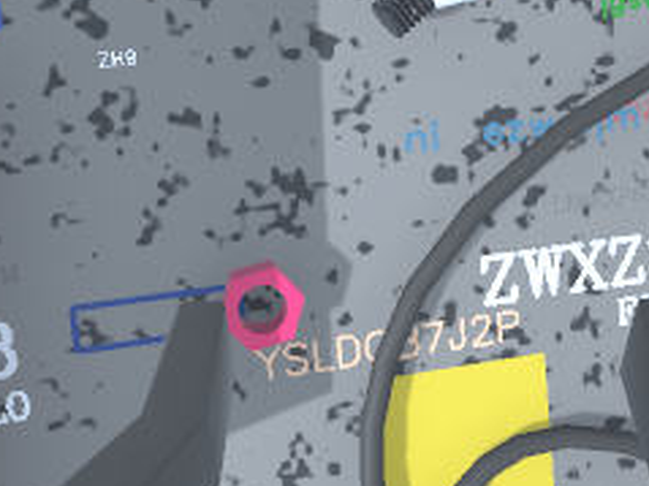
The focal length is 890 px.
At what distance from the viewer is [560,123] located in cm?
23.9

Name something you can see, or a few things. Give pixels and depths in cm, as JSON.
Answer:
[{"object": "nut", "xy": [272, 327], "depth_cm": 23.5}]

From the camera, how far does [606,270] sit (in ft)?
0.835

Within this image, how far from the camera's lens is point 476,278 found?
0.249m

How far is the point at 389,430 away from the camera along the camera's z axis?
0.830 ft

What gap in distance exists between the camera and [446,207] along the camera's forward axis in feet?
0.799
